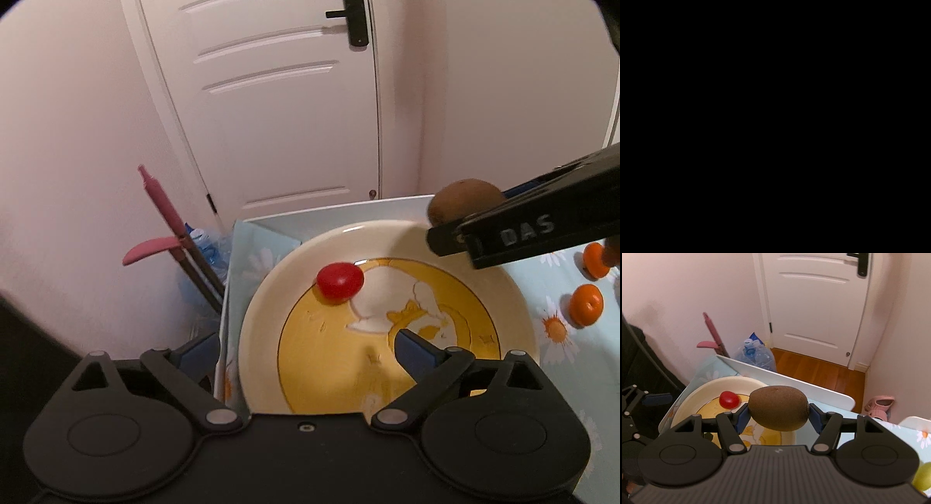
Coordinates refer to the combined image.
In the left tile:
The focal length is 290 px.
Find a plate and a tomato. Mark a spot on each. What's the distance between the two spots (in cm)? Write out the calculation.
Plate: at (263, 295), depth ≈ 20.6 cm
Tomato: at (340, 281), depth ≈ 21.1 cm
Offset in the image plane ≈ 5.6 cm
Depth offset = 21.1 - 20.6 = 0.5 cm
Straight-line distance = sqrt(offset in the image plane^2 + depth offset^2) = sqrt(5.6^2 + 0.5^2) = 5.6 cm
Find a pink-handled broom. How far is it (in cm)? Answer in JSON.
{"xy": [165, 205], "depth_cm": 34.1}
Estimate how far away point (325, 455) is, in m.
0.050
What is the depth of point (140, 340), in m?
0.720
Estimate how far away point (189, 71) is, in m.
0.803
